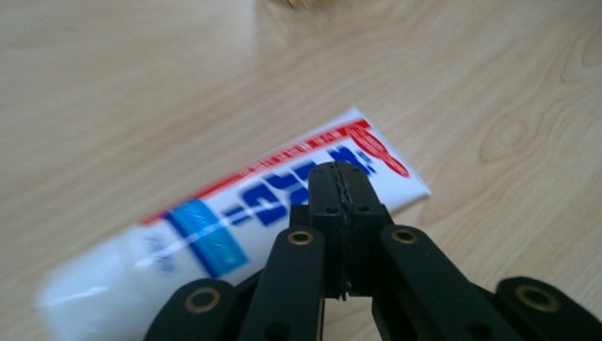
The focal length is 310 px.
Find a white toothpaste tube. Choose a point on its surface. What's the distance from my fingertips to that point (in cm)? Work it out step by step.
Where the fingertips would meet: pixel (327, 191), depth ≈ 11.4 cm
White toothpaste tube: pixel (98, 309), depth ≈ 11.3 cm
Ahead = object depth - fingertip depth = 11.3 - 11.4 = -0.1 cm
Right of the fingertips ≈ -8.4 cm
Down from the fingertips ≈ 4.4 cm
Distance = √(ahead² + right² + down²) = √((-0.1)² + (-8.4)² + 4.4²) = 9.5 cm
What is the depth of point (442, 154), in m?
0.171
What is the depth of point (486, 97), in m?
0.194
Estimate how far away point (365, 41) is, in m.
0.211
